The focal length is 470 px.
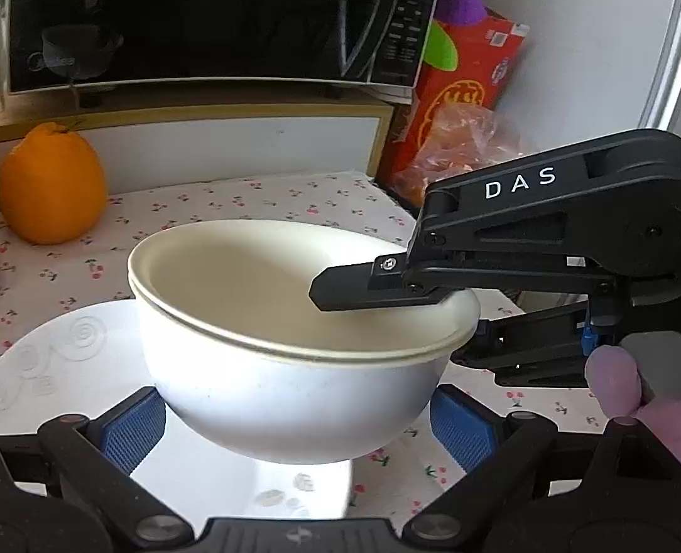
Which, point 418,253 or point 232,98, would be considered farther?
point 232,98

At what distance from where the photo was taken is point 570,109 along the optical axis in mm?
758

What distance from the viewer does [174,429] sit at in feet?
0.696

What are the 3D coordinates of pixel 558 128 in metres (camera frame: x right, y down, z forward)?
(0.419, -0.278, 0.790)

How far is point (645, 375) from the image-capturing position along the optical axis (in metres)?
0.124

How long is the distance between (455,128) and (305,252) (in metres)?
0.633

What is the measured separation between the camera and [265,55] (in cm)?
41.4

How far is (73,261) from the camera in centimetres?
31.6

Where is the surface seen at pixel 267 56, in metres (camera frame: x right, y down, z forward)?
(-0.068, -0.215, 0.415)

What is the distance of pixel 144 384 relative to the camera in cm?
22.8

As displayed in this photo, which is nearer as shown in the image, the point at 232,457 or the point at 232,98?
the point at 232,457

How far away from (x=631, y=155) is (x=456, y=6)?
53.6 cm

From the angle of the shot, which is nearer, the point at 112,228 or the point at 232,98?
the point at 112,228

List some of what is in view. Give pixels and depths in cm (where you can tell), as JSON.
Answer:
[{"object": "plate", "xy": [63, 365], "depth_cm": 20.7}, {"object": "bowl", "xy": [301, 346]}, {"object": "orange", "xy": [50, 182], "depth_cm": 29.8}, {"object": "cherry-print table", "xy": [239, 198], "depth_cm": 46.8}]

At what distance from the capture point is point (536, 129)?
2.713 ft

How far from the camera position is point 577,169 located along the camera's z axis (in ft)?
0.344

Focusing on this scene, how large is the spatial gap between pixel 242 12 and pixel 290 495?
15.50 inches

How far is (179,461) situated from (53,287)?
7.06 inches
